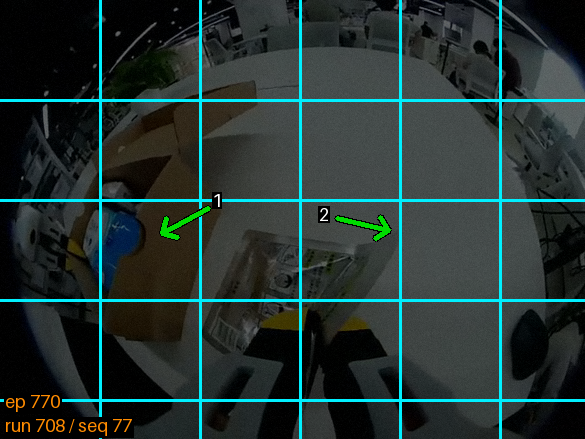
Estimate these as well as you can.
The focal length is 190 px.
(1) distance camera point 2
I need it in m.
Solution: 0.171 m
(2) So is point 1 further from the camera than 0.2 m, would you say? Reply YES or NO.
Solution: NO
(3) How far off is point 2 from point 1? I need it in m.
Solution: 0.198 m
